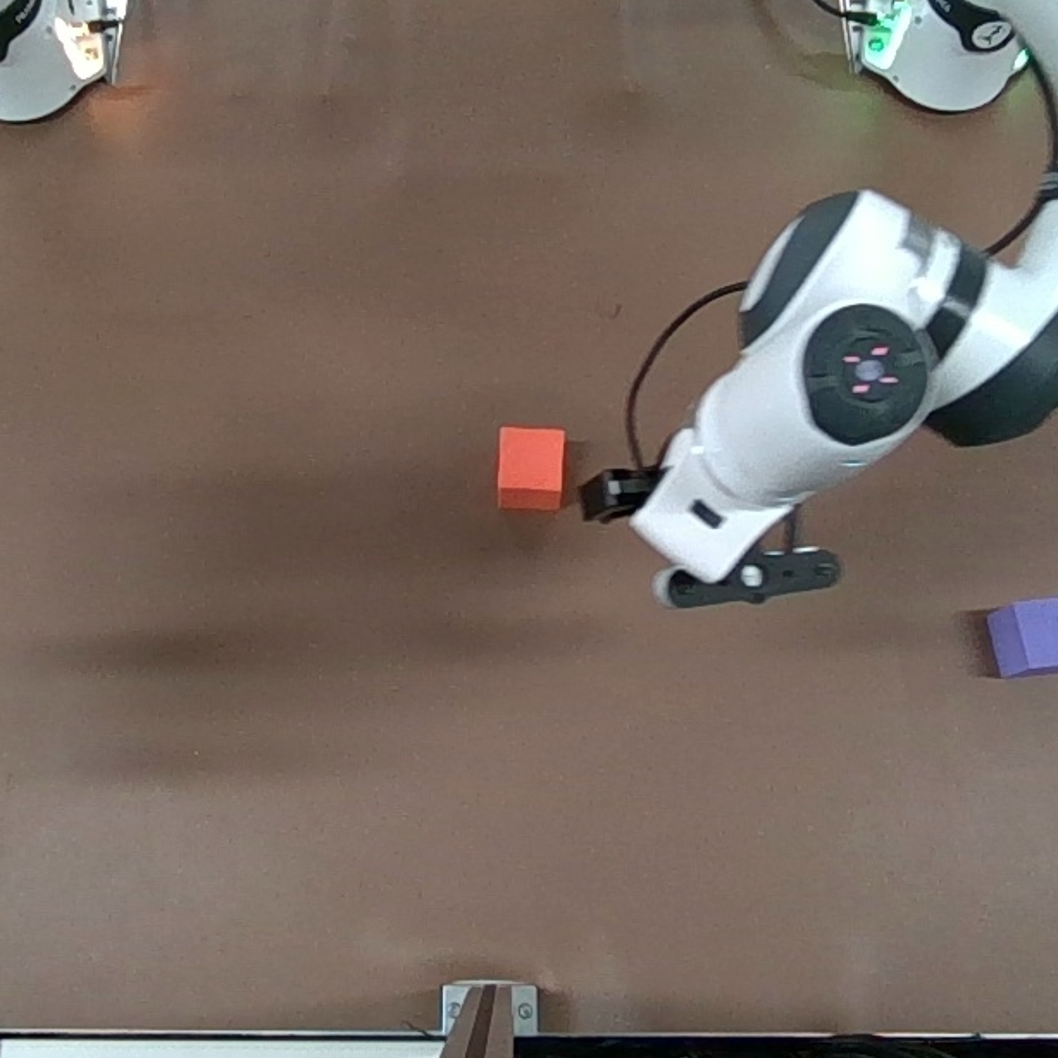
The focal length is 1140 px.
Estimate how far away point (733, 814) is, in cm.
102.0
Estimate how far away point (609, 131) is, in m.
1.27
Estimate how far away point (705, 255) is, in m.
1.22
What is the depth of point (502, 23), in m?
1.32
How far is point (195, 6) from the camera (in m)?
1.35
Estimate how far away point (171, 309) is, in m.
1.21
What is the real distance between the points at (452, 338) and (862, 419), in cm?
67.9
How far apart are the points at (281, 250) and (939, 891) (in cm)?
89.3
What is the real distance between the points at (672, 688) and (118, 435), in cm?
60.8
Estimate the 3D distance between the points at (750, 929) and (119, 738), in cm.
59.0
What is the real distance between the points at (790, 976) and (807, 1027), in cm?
4.2
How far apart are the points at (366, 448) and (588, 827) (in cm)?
42.2
